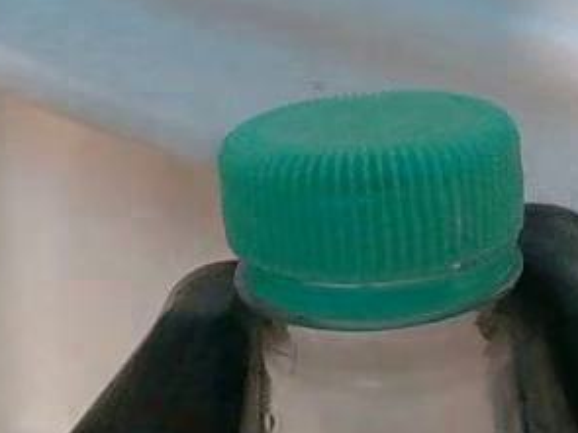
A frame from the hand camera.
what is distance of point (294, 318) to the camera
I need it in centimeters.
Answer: 7.6 cm
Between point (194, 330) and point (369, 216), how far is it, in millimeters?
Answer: 22 mm
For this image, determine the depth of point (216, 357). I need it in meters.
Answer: 0.074 m
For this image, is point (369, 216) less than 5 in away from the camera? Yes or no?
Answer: yes
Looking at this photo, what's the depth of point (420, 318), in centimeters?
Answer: 7.4 cm
